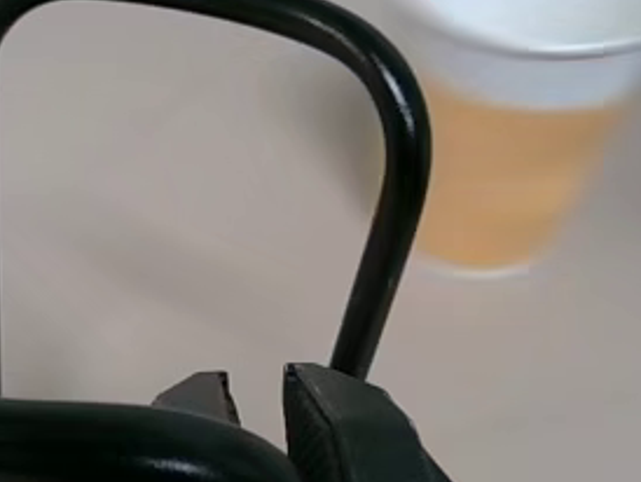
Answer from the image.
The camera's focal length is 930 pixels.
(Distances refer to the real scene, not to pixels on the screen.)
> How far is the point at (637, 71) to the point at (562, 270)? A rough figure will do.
Measured point to point, the point at (637, 71) and the point at (562, 270) are 6 centimeters apart.
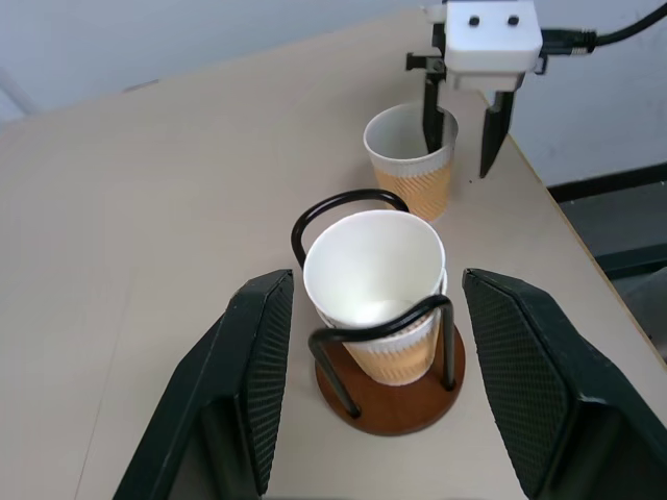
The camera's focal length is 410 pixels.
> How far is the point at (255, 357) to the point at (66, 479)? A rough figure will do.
Measured point to point, the point at (255, 357) and the point at (66, 479) are 33 centimeters apart.
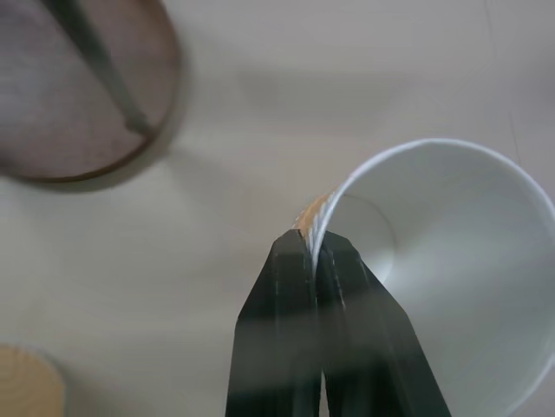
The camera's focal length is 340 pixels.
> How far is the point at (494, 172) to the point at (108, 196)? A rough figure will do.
Measured point to point, the point at (494, 172) and the point at (108, 196) are 16 centimeters apart.
